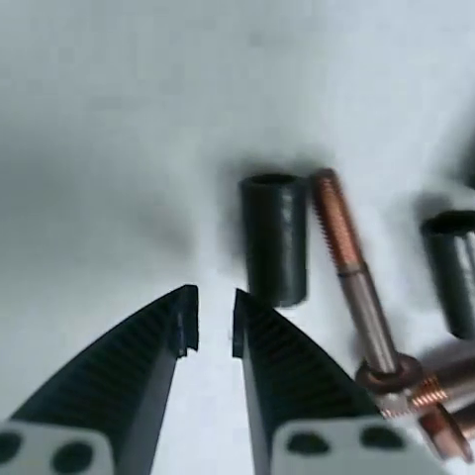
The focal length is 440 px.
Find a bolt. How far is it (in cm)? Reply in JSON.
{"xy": [389, 371], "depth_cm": 13.9}
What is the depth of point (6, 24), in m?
0.12
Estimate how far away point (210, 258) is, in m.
0.14
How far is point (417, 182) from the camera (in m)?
0.13
